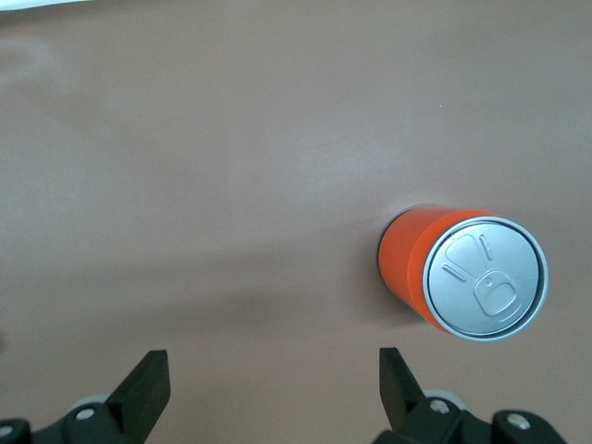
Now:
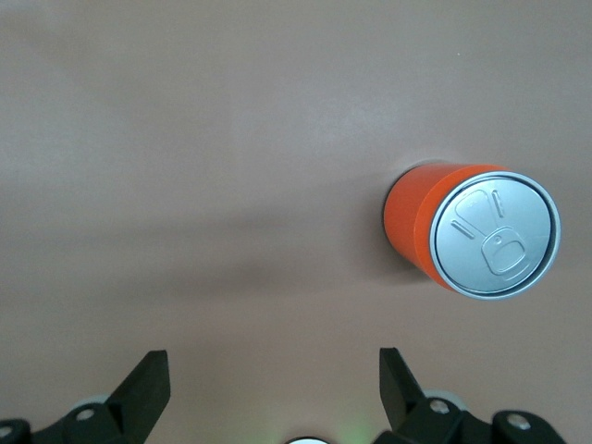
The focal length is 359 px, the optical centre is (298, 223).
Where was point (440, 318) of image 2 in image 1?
[439, 361]
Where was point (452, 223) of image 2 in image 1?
[443, 267]
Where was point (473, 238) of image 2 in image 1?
[464, 281]
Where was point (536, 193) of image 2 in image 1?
[522, 237]
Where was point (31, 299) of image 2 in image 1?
[25, 348]
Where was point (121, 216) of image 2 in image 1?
[121, 263]
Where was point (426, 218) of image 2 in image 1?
[419, 262]
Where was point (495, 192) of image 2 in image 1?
[482, 236]
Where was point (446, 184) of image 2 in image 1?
[435, 229]
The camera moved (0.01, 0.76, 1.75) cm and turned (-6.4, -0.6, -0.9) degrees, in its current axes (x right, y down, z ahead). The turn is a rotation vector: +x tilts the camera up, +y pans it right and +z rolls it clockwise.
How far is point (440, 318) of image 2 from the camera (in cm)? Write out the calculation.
In image 1: (439, 361)
Lens distortion: small
Without the rotation = (439, 361) rotated by (6.4, 0.6, 0.9) degrees = (436, 319)
Disparity in x = 436 - 440 = -4 px, too small to triangulate
Depth ~ 66.9 cm
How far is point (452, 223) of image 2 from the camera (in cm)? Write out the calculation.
In image 1: (443, 267)
Lens distortion: small
Without the rotation = (443, 267) rotated by (6.4, 0.6, 0.9) degrees = (446, 229)
Disparity in x = 446 - 452 = -6 px, too small to triangulate
Depth ~ 44.4 cm
